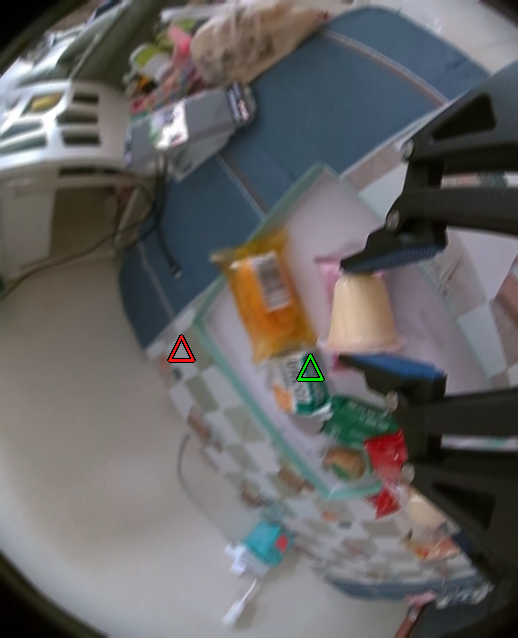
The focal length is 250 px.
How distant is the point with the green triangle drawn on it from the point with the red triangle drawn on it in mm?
~240 mm.
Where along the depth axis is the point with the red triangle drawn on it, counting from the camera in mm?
~369 mm.
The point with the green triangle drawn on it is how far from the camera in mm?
~218 mm.
